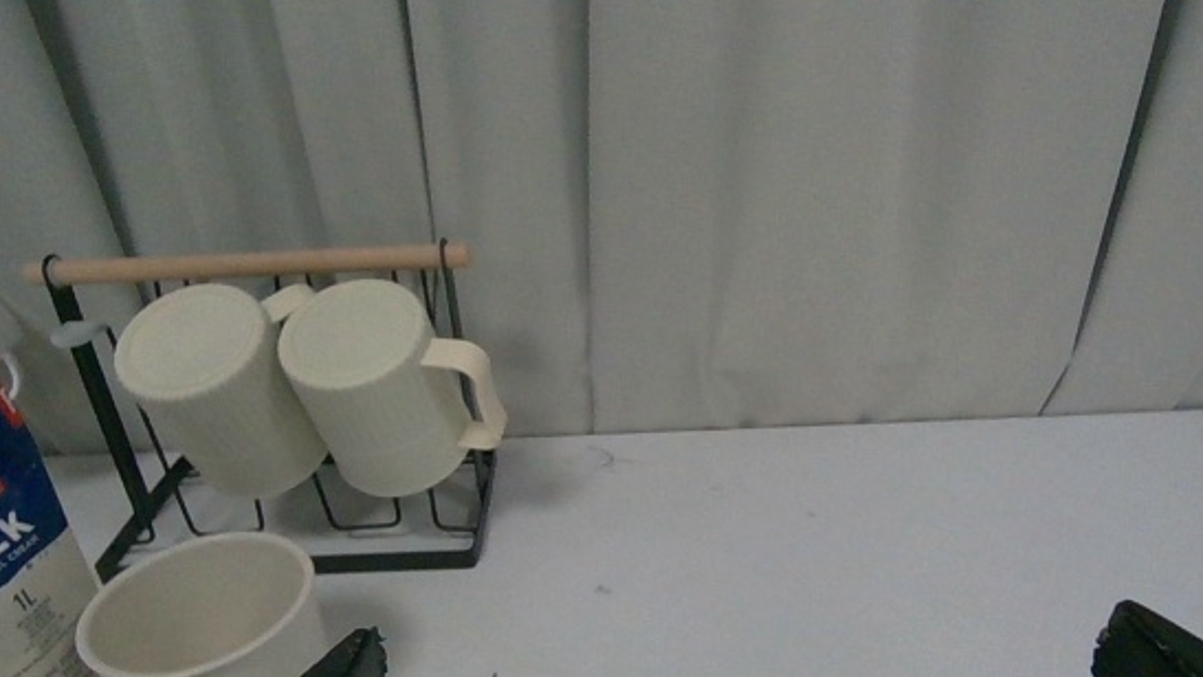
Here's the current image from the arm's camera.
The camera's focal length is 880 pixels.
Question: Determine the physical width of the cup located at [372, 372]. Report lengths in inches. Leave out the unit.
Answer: 3.4

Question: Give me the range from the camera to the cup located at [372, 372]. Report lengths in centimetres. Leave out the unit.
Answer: 42.3

